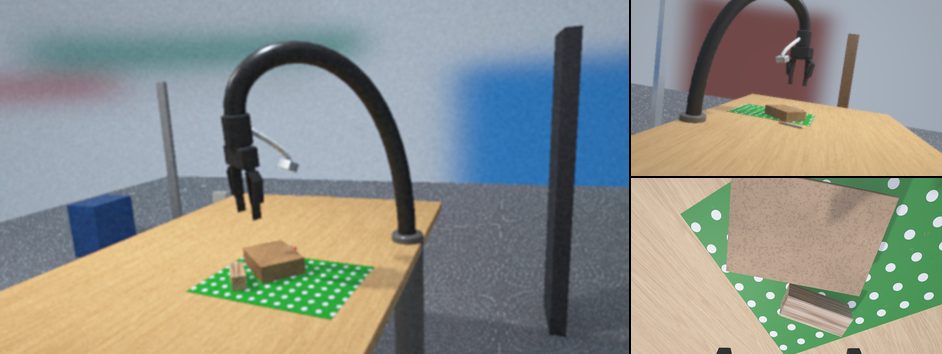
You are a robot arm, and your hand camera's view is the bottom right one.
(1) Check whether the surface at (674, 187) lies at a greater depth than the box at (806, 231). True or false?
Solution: True
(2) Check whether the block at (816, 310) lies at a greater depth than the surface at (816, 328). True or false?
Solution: False
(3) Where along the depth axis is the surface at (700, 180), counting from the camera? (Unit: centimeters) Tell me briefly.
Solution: Looking through the camera, the surface at (700, 180) is about 22.8 centimeters away.
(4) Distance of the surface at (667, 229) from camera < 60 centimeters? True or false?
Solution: True
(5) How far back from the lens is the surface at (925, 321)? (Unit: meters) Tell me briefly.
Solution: The surface at (925, 321) is at a depth of 0.290 meters.
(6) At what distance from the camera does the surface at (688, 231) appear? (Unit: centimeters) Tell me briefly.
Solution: Seen from the camera, the surface at (688, 231) lies at a depth of 25.4 centimeters.
